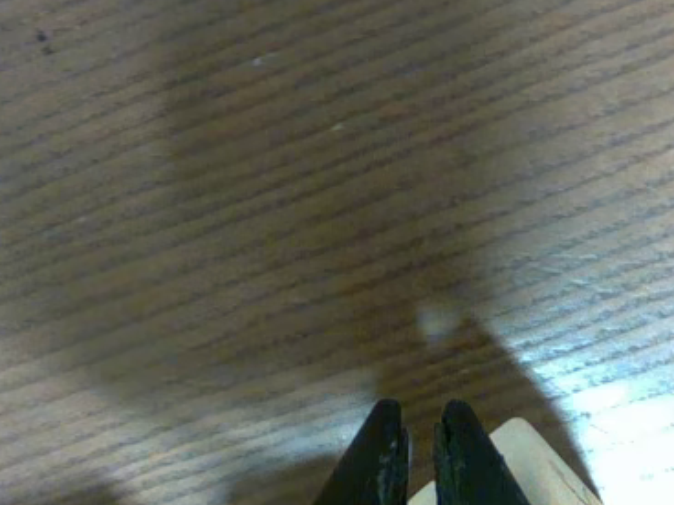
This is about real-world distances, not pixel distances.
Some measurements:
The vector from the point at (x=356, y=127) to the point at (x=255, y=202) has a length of 0.9 inches.
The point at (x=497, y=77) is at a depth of 4.0 inches.
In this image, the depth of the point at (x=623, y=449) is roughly 4.4 inches.
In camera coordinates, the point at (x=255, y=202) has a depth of 4.4 inches.
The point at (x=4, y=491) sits 5.0 inches from the camera.
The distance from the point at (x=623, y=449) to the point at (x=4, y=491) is 4.8 inches.
